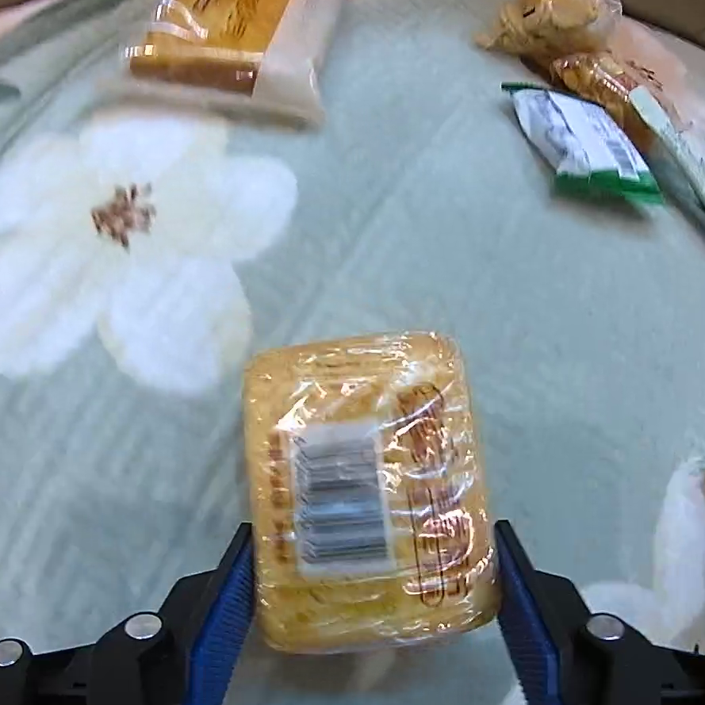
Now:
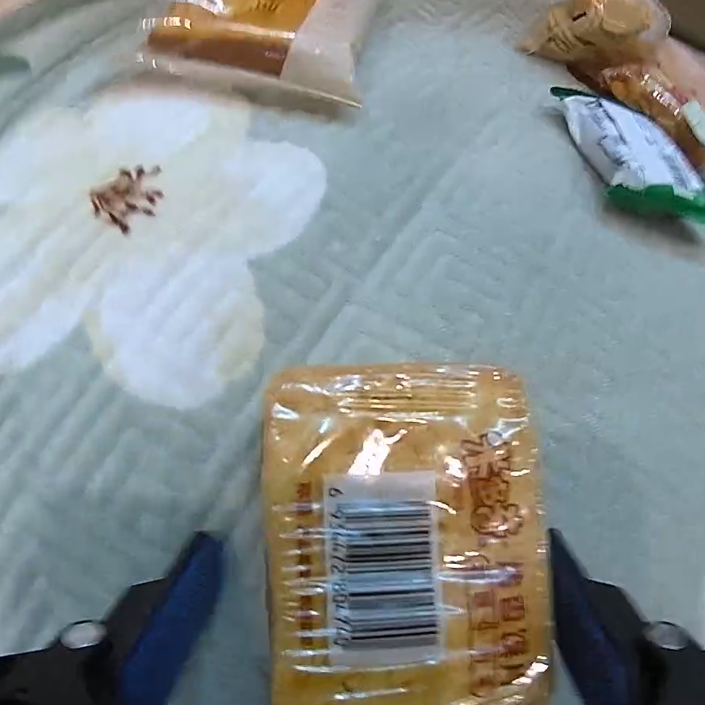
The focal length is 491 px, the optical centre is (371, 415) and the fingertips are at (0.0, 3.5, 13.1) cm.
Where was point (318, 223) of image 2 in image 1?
[293, 227]
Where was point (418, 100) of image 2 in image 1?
[379, 105]
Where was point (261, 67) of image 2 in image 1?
[234, 88]
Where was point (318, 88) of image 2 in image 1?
[286, 103]
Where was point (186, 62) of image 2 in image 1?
[167, 85]
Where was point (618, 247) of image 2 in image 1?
[567, 229]
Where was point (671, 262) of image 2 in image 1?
[620, 240]
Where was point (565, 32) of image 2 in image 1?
[517, 28]
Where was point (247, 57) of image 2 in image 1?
[221, 79]
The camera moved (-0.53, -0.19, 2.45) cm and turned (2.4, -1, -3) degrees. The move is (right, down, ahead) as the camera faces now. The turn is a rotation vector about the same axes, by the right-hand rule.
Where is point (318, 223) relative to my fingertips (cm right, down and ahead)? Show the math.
In image 1: (293, 227)
Lens distortion: too large to triangulate
Estimated depth: about 14.1 cm
Right of the camera: about -1.6 cm
Down from the camera: about -5.9 cm
From the fingertips = (right, down, depth) - fingertips = (-1.6, -5.9, 14.1) - (0.0, 3.5, 13.1) = (-1.6, -9.4, 1.0) cm
Would closing now pinch that exact spot? no
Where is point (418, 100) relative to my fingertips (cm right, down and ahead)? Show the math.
In image 1: (379, 105)
Lens distortion: large, but it mostly cancels out here
Without the rotation = (379, 105) rotated by (-2.4, 1, 3) degrees = (403, 134)
Disparity in y = 134 - 100 = 34 px
Pixels from centre = 134 - 415 = -281 px
Depth = (focal length * move down - pixels from centre * move ahead) / disparity = (491 * (-0.19) - (-281) * 2.45) / 34 = (-93.29 - (-688.45)) / 34 = 595.16 / 34 = 17.5 cm
Right of the camera: about 2.0 cm
Down from the camera: about -13.3 cm
From the fingertips = (right, down, depth) - fingertips = (2.0, -13.3, 17.5) - (0.0, 3.5, 13.1) = (2.0, -16.8, 4.4) cm
Would closing now pinch that exact spot? no
